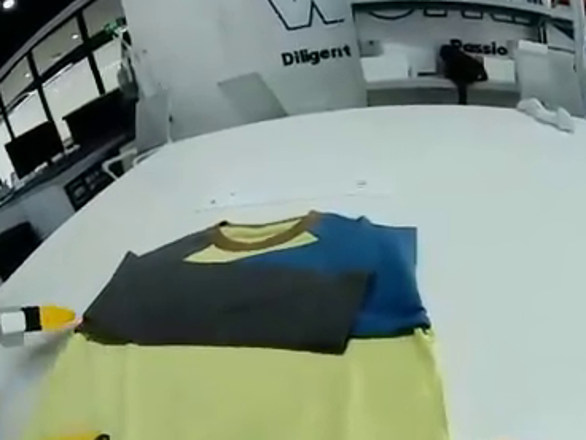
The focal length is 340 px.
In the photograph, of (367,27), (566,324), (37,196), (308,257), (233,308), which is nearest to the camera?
(566,324)

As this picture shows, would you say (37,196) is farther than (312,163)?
Yes

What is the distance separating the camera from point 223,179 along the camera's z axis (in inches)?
24.46

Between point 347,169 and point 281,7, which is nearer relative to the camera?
point 347,169

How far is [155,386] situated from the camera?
0.225m

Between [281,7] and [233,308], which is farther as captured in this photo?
[281,7]

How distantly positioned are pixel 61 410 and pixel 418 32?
2.751 m

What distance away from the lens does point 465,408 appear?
16.3cm

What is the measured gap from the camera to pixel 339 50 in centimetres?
233.2

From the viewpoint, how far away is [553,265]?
0.832 ft

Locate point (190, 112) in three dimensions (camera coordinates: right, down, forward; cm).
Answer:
(-79.2, -88.3, 249.9)

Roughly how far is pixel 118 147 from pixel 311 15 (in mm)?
1740

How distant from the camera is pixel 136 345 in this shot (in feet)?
0.890

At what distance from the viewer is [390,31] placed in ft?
7.127

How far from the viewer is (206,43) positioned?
2315mm

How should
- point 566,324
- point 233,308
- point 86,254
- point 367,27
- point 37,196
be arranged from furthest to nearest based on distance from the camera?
point 367,27
point 37,196
point 86,254
point 233,308
point 566,324

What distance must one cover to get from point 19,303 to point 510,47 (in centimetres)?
270.0

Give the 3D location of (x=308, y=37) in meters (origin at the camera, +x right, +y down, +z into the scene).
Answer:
(0.120, -1.427, 2.327)

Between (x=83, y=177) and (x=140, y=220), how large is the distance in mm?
1866

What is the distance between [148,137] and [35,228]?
3.628 ft

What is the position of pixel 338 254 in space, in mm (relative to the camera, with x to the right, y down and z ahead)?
(44, 33, 326)

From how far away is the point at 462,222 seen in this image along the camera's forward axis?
0.343m

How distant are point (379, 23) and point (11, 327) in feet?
8.743
